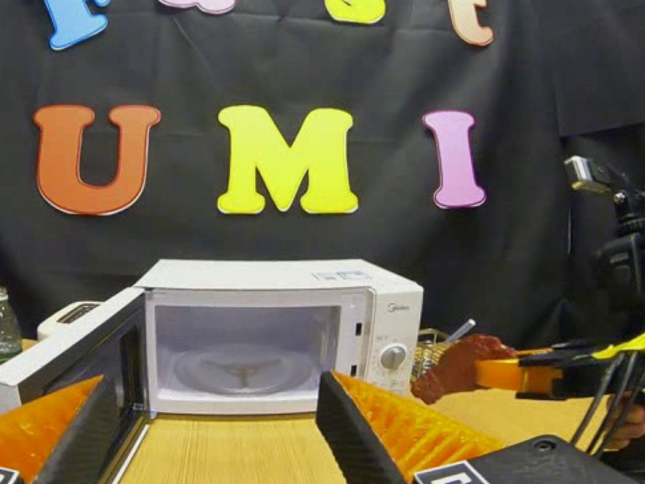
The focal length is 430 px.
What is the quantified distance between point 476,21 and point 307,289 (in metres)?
1.092

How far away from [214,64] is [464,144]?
682mm

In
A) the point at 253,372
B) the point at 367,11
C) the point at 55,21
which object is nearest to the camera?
the point at 253,372

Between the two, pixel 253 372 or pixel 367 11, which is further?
pixel 367 11

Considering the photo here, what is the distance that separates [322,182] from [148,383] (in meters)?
0.653

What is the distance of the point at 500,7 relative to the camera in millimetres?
1094

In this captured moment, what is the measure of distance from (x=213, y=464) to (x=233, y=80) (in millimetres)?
905

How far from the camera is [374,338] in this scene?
0.561m

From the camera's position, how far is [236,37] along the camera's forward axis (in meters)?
0.922

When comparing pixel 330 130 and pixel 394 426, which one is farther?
pixel 330 130

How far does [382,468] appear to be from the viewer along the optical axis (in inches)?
3.52

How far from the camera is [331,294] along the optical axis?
565 mm

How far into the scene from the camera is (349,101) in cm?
102.2

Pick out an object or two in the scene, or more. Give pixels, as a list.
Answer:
- food (455,364)
- white microwave (271,333)

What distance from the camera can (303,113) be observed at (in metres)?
0.991

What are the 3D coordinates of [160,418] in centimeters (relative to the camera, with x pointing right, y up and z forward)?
(-22.2, -30.5, 55.0)

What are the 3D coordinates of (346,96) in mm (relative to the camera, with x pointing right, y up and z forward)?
(72, 413, 1020)

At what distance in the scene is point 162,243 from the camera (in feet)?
2.930
